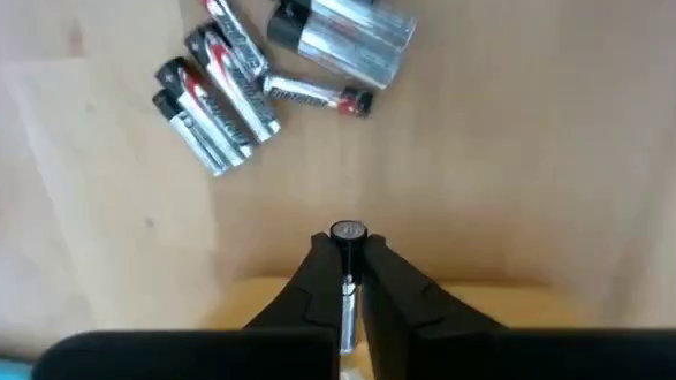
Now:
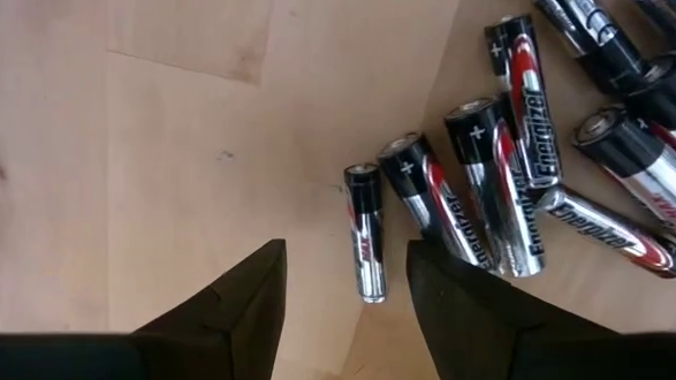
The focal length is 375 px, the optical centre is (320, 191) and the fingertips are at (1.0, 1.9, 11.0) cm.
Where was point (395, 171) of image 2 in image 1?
[165, 85]
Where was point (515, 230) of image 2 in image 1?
[246, 109]
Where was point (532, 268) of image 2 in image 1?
[268, 132]
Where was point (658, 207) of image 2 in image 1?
[328, 65]
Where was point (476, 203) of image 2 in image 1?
[226, 95]
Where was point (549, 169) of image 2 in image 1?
[252, 64]
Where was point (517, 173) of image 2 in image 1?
[241, 70]
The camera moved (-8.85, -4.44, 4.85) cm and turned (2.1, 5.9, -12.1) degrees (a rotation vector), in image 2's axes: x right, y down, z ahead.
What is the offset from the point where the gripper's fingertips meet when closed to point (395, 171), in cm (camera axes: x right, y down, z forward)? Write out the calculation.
Same point in image 1: (165, 85)
Lens distortion: small
With the camera's turn undone = (165, 85) rotated by (-2.1, -5.9, 12.1) degrees = (146, 60)
Shift in x = 146 − 395 = -249 px
Pixels from centre = 146 − 320 = -174 px
Depth = (focal length × move right − pixels from centre × move ahead) / shift = (375 × (-8.85) − (-174) × 4.85) / (-249) = (-3318.75 − (-843.9)) / (-249) = -2474.85 / (-249) = 9.9 cm
Right of the camera = (x − centre x) × depth / focal length = (395 − 320) × 9.9 / 375 = 2.0 cm
Down from the camera = (y − centre y) × depth / focal length = (171 − 191) × 9.9 / 375 = -0.5 cm
From the fingertips = (right, down, depth) − fingertips = (2.0, -0.5, 9.9) − (1.0, 1.9, 11.0) = (1.0, -2.4, -1.1) cm
Is that point where the fingertips would close? no
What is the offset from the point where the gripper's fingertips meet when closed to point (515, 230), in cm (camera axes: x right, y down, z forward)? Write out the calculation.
Same point in image 1: (246, 109)
Lens distortion: small
With the camera's turn undone = (246, 109) rotated by (-2.1, -5.9, 12.1) degrees = (224, 103)
Shift in x = 224 − 515 = -291 px
Pixels from centre = 224 − 320 = -96 px
Depth = (focal length × move right − pixels from centre × move ahead) / shift = (375 × (-8.85) − (-96) × 4.85) / (-291) = (-3318.75 − (-465.6)) / (-291) = -2853.15 / (-291) = 9.8 cm
Right of the camera = (x − centre x) × depth / focal length = (515 − 320) × 9.8 / 375 = 5.1 cm
Down from the camera = (y − centre y) × depth / focal length = (230 − 191) × 9.8 / 375 = 1.0 cm
From the fingertips = (right, down, depth) − fingertips = (5.1, 1.0, 9.8) − (1.0, 1.9, 11.0) = (4.1, -0.9, -1.2) cm
Is that point where the fingertips would close? maybe
